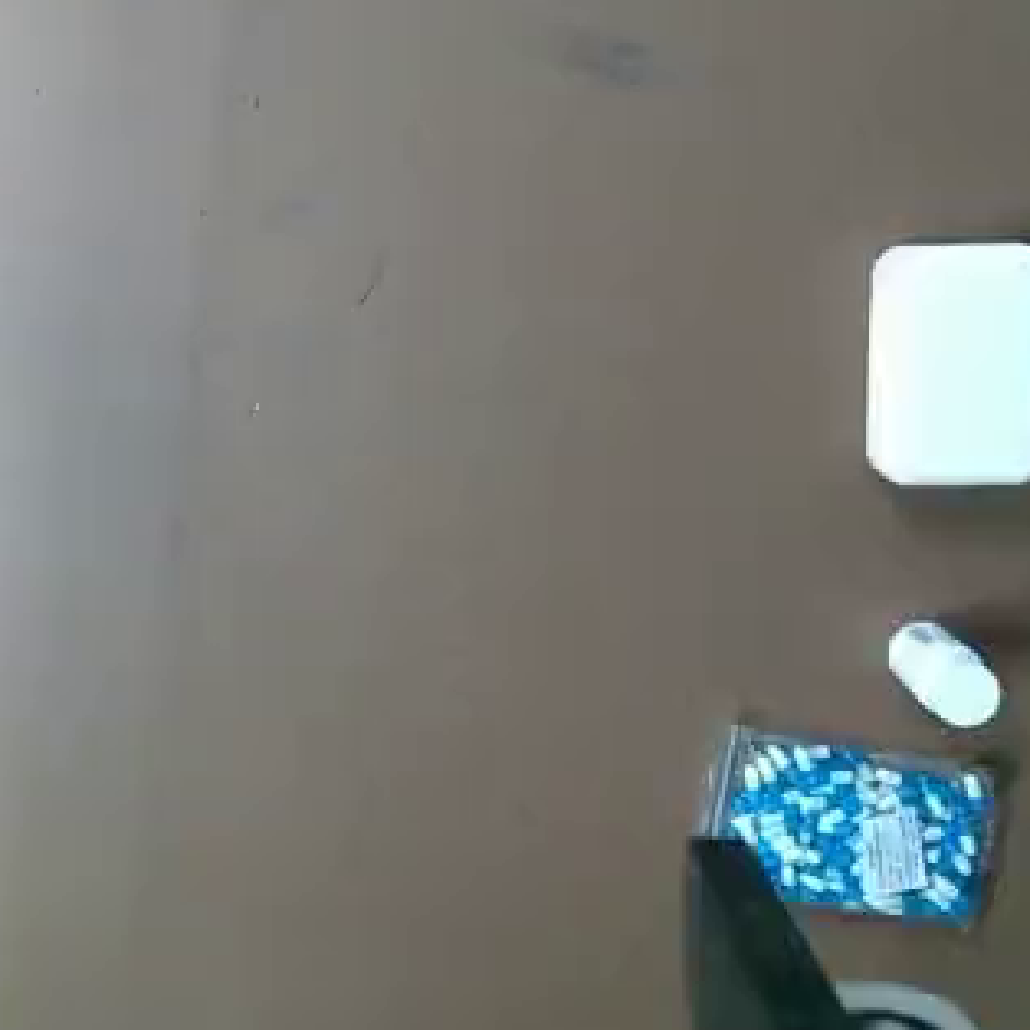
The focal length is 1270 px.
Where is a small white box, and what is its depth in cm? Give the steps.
Pixel: (962, 313)
Endpoints: (961, 244), (961, 483)
Size in pixels = 483 - 244 = 239 px
Actual size ≈ 10.7 cm
Depth = focal length × actual size / size in pixels = 1270 × 10.7 / 239 = 56.9 cm
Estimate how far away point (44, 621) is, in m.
0.626
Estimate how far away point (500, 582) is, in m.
0.616
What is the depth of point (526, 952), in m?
0.643
